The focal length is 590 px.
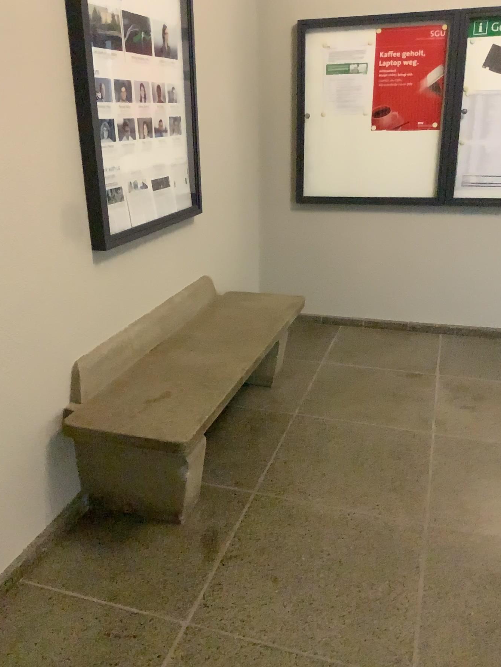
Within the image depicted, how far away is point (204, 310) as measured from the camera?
325 cm

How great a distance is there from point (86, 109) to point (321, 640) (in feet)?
6.35

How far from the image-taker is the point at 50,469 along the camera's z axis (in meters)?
2.19

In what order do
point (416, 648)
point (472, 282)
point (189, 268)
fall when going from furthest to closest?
point (472, 282) → point (189, 268) → point (416, 648)

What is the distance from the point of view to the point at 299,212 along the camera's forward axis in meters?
4.14

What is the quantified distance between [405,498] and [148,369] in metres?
1.18

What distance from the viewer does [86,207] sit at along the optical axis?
2.24 meters

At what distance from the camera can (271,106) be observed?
396 cm

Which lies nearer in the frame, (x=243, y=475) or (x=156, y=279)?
(x=243, y=475)

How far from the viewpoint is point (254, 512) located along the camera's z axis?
235 cm

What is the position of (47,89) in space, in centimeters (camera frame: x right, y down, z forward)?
(-68, -81, 195)

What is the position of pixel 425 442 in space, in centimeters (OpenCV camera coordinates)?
(81, 51, 279)

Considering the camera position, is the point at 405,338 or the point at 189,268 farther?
the point at 405,338

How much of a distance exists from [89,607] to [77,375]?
81 centimetres

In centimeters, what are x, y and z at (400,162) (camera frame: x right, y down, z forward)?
(96, -110, 382)

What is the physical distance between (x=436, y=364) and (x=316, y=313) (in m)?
1.03

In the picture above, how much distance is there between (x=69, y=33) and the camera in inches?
79.6

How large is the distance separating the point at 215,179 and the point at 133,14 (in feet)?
3.82

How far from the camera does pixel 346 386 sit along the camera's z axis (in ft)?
11.1

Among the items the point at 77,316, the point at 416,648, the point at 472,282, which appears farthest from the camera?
the point at 472,282

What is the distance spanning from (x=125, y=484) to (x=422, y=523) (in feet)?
3.73

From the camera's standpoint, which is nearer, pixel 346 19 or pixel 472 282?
pixel 346 19

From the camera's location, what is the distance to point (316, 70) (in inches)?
149
